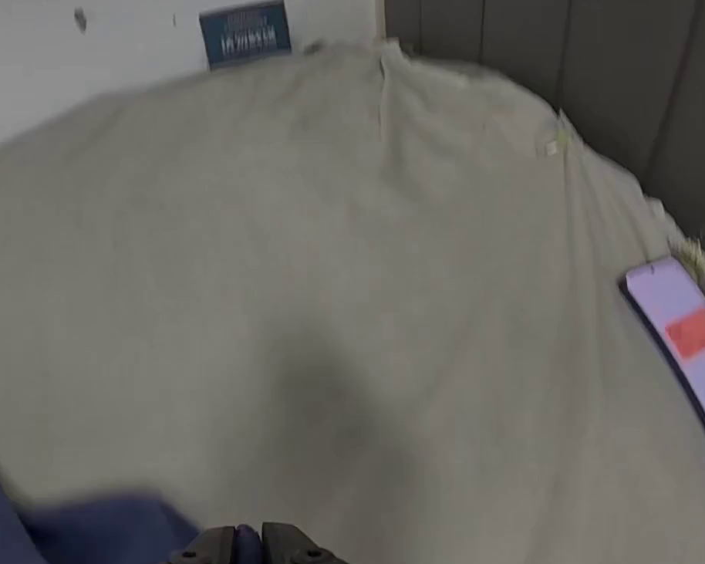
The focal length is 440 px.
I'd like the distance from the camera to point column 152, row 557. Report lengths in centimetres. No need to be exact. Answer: 17 cm.
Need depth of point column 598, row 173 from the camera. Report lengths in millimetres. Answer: 403 mm.
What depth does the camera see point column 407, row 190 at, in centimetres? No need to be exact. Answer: 40 cm.
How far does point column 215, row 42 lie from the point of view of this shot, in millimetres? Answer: 794 mm.
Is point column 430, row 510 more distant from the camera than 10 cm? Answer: Yes.
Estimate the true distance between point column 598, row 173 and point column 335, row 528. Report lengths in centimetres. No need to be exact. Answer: 40 cm.
